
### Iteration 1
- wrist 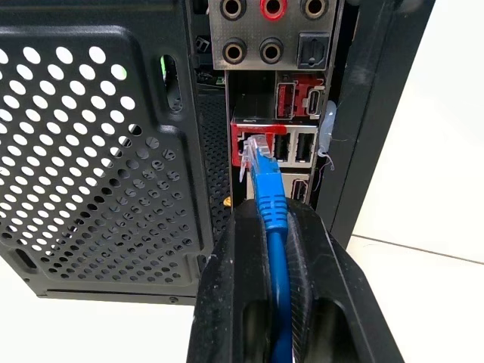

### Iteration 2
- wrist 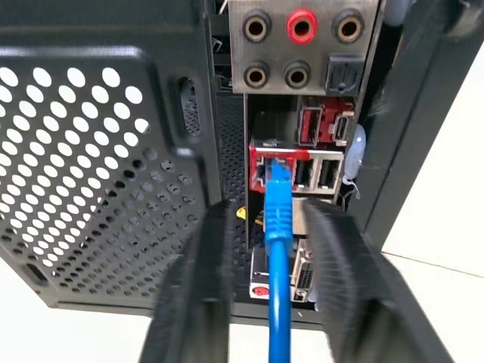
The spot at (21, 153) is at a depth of 4.6 inches.
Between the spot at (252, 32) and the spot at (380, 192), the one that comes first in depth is the spot at (252, 32).
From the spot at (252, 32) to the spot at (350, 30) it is 1.1 inches.
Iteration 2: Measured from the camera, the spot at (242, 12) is 3.2 inches away.
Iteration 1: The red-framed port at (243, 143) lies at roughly 4.8 inches from the camera.
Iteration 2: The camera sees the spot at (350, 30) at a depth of 3.3 inches.
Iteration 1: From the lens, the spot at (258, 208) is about 3.2 inches away.
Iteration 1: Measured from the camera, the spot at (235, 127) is 4.6 inches away.
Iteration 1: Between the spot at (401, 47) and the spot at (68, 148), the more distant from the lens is the spot at (68, 148).
